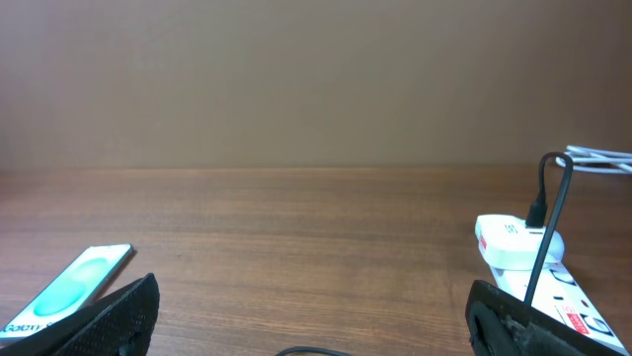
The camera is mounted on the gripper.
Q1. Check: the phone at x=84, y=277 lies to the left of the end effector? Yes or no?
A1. yes

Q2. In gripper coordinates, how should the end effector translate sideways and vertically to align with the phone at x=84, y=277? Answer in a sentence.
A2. The in-plane displacement from the gripper axis to the phone at x=84, y=277 amounts to 27.9 cm left and 19.9 cm down.

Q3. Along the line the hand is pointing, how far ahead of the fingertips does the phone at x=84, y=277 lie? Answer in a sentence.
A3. Along the gripper's pointing direction, the phone at x=84, y=277 lies ahead of the fingertips by 22.6 cm.

